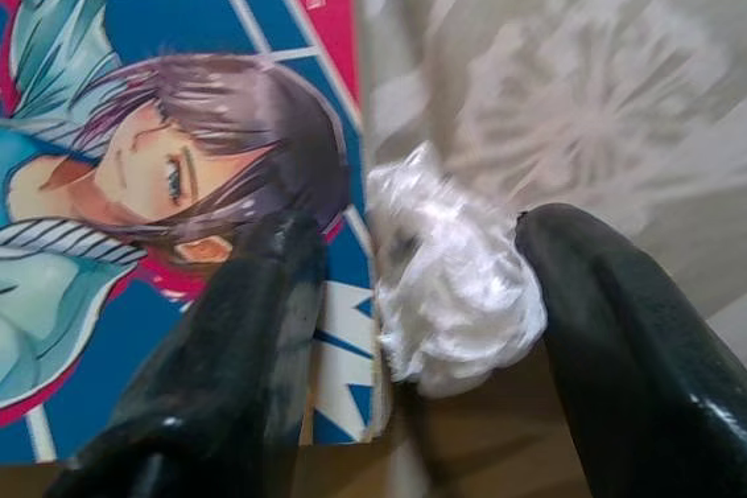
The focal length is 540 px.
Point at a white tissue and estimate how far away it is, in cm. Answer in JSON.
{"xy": [458, 297], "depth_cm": 8.9}
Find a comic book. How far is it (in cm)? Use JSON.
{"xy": [180, 85], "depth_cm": 10.8}
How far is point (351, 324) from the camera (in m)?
0.10
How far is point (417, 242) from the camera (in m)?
0.10
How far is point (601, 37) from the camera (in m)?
0.12
